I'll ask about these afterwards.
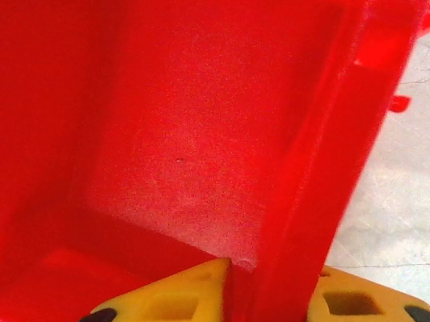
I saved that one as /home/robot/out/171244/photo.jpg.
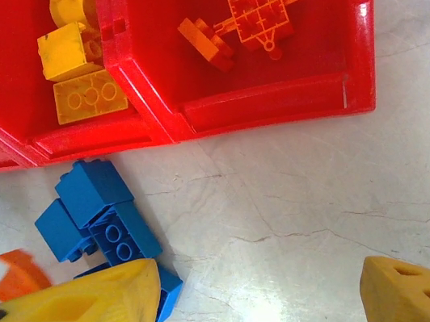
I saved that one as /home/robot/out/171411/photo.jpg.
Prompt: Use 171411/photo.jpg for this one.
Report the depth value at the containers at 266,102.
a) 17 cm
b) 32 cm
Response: a)

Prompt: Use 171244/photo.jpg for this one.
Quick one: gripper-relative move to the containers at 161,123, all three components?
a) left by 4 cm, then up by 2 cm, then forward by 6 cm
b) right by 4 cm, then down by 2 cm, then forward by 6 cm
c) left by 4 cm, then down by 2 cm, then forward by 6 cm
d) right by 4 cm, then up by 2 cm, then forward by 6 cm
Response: a)

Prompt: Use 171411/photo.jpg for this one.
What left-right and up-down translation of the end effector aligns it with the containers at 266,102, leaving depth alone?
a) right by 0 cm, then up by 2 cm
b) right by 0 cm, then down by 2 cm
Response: a)

